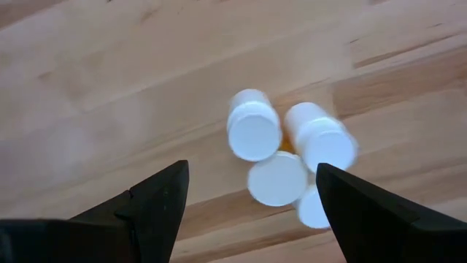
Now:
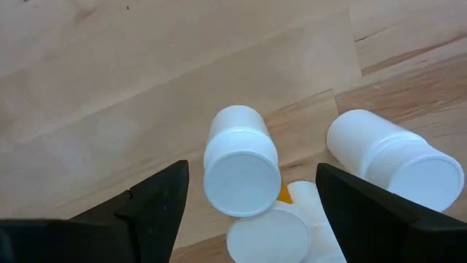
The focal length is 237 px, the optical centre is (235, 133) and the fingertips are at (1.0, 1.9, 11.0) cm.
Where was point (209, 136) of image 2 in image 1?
[229, 110]
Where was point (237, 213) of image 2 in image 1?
[255, 157]
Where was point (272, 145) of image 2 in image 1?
[275, 115]
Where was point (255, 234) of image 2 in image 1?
[266, 174]
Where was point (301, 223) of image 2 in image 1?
[299, 164]
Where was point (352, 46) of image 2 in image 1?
[344, 47]
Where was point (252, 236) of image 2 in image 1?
[264, 176]
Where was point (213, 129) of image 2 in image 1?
[235, 103]
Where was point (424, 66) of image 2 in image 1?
[401, 63]
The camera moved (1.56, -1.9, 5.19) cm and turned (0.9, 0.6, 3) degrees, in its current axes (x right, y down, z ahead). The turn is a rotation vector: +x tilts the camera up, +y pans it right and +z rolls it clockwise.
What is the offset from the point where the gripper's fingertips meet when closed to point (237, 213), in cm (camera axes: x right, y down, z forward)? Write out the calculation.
Same point in image 1: (255, 157)
Lens distortion: small
Without the rotation = (255, 157) rotated by (-0.9, -0.6, -3) degrees = (254, 160)
Shift in y = 160 − 213 = -53 px
Pixels from centre = 160 − 133 = 27 px
Depth = (focal length × move down − pixels from centre × move ahead) / shift = (237 × (-1.9) − 27 × 5.19) / (-53) = (-450.3 − 140.13) / (-53) = -590.43 / (-53) = 11.1 cm
Right of the camera = (x − centre x) × depth / focal length = (237 − 235) × 11.1 / 237 = 0.1 cm
Down from the camera = (y − centre y) × depth / focal length = (213 − 133) × 11.1 / 237 = 3.7 cm
Offset = (right, down, depth) − fingertips = (0.1, 3.7, 11.1) − (1.0, 1.9, 11.0) = (-0.9, 1.8, 0.1) cm
Would closing now pinch that exact spot? maybe
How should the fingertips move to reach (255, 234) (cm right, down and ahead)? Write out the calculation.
Same point in image 1: (266, 174)
Lens distortion: small
Without the rotation = (266, 174) rotated by (-0.9, -0.6, -3) degrees = (266, 176)
Shift in y = 176 − 234 = -58 px
Pixels from centre = 176 − 133 = 43 px
Depth = (focal length × move down − pixels from centre × move ahead) / shift = (237 × (-1.9) − 43 × 5.19) / (-58) = (-450.3 − 223.17) / (-58) = -673.47 / (-58) = 11.6 cm
Right of the camera = (x − centre x) × depth / focal length = (255 − 235) × 11.6 / 237 = 1.0 cm
Down from the camera = (y − centre y) × depth / focal length = (234 − 133) × 11.6 / 237 = 4.9 cm
Offset = (right, down, depth) − fingertips = (1.0, 4.9, 11.6) − (1.0, 1.9, 11.0) = (0.0, 3.0, 0.6) cm
Would closing now pinch that exact spot? no
